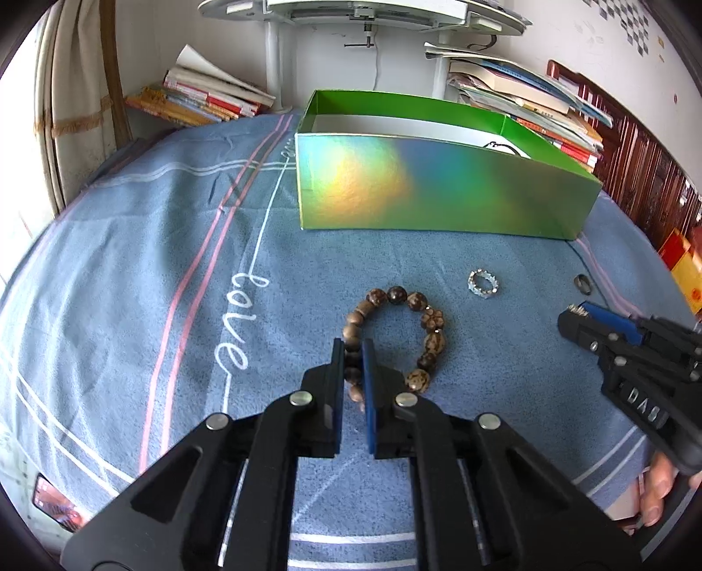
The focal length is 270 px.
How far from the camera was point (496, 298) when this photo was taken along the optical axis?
0.523 feet

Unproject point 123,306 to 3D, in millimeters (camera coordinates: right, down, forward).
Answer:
(-159, 19, 138)

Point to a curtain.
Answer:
(75, 110)

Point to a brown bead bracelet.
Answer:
(410, 325)

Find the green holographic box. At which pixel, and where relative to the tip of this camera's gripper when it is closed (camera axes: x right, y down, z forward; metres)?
(439, 189), offset (0.061, -0.096, 0.041)

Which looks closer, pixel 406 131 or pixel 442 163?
pixel 442 163

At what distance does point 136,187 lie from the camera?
0.257 meters

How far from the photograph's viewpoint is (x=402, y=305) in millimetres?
154

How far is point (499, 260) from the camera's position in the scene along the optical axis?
184 millimetres

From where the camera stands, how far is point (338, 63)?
45.7cm

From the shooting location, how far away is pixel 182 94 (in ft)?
1.130

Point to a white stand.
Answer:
(277, 48)

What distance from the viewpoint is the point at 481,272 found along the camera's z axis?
0.170 meters

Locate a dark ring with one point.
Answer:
(584,283)

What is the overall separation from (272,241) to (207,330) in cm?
8.0

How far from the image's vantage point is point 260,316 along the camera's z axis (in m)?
0.144

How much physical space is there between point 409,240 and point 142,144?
0.559 meters

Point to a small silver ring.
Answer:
(483, 284)

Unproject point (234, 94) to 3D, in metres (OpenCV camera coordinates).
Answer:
(-0.210, -0.333, 0.373)

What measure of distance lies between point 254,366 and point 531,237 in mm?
245

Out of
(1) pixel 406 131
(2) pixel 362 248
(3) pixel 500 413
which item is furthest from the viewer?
(1) pixel 406 131

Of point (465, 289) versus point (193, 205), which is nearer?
point (465, 289)
